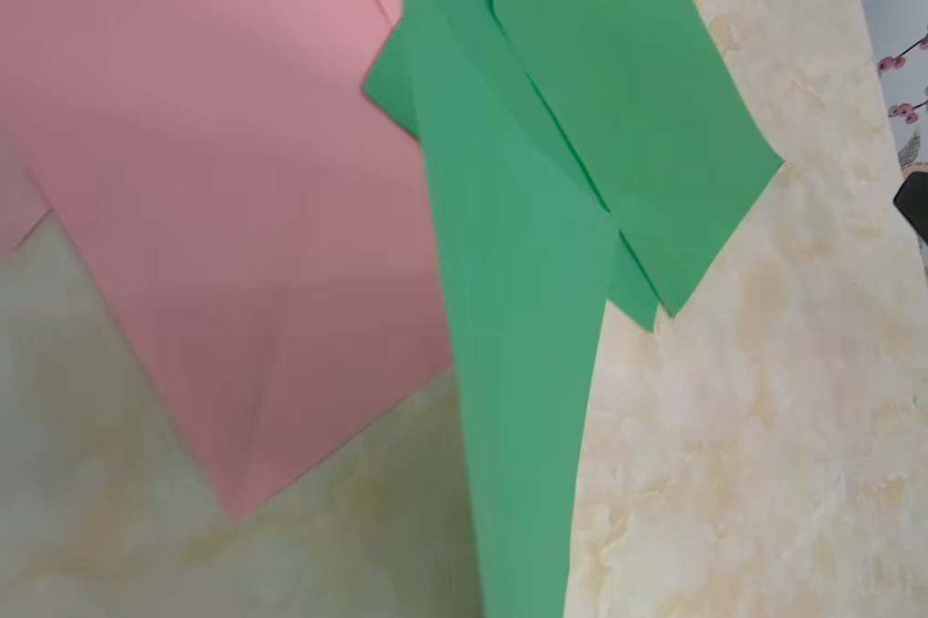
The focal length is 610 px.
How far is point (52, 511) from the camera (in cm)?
16.7
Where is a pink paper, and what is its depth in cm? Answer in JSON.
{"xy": [172, 38], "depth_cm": 21.2}
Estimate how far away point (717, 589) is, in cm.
32.5
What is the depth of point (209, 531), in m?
0.189
